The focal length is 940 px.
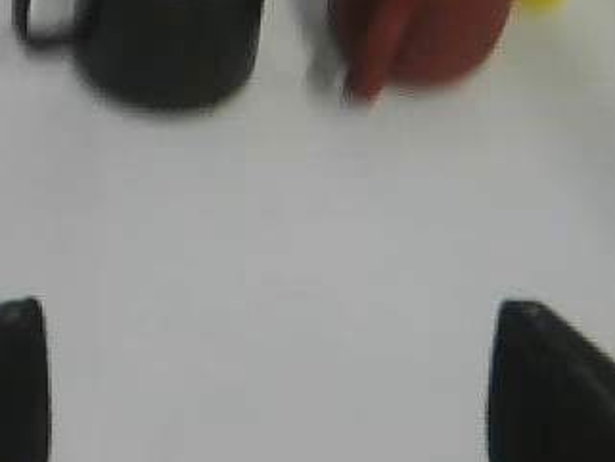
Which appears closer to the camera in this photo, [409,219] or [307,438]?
[307,438]

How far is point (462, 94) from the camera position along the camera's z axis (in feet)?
1.602

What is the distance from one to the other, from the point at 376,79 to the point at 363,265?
0.306ft

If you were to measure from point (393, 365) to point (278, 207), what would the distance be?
0.085m

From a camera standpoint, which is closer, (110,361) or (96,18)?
(110,361)

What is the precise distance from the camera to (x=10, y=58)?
1.447 ft

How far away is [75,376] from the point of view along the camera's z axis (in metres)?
0.355

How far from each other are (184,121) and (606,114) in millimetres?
222

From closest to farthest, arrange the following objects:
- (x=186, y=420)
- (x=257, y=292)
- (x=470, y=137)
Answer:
(x=186, y=420) → (x=257, y=292) → (x=470, y=137)

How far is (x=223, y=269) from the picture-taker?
1.299 feet

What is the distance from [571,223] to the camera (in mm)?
450

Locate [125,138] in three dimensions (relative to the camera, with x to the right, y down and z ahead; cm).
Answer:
(-8.3, -4.2, 42.6)

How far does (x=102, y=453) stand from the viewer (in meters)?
0.341

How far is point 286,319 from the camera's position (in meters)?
0.388

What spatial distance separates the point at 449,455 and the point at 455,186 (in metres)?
0.132

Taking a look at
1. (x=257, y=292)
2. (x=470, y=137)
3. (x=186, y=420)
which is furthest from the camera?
(x=470, y=137)

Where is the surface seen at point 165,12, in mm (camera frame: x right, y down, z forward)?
(-59, -91, 384)

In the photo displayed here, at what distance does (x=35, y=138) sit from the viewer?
0.415 m

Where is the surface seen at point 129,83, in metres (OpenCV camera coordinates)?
(-0.082, -0.067, 0.424)

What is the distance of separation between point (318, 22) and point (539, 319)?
40.6 cm

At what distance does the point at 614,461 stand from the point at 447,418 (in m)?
0.295

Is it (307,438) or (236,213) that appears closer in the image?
(307,438)

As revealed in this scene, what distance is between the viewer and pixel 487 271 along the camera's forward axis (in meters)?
0.424
